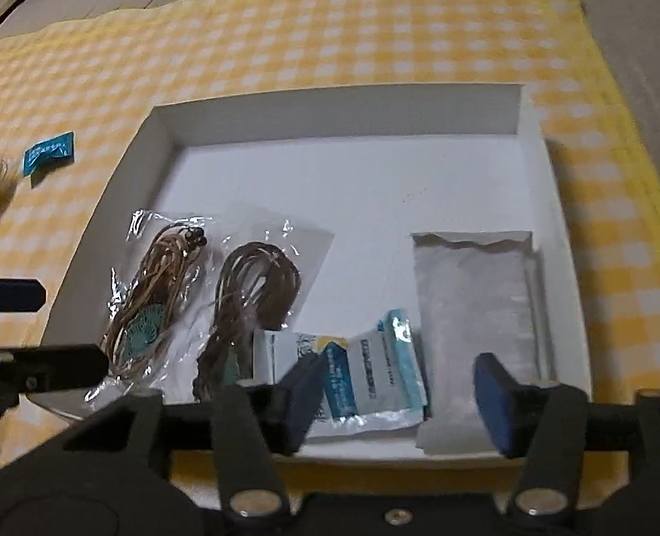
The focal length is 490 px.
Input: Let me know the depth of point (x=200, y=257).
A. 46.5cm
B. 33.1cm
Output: B.
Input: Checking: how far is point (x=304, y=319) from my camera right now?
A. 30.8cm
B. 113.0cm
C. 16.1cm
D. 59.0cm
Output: A.
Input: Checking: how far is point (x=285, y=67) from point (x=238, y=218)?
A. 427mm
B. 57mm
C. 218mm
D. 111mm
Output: C.
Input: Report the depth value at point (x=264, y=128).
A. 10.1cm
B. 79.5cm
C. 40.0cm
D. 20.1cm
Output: C.
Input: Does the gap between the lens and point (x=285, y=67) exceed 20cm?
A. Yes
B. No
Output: A.
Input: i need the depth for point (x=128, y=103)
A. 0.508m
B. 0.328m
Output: A.
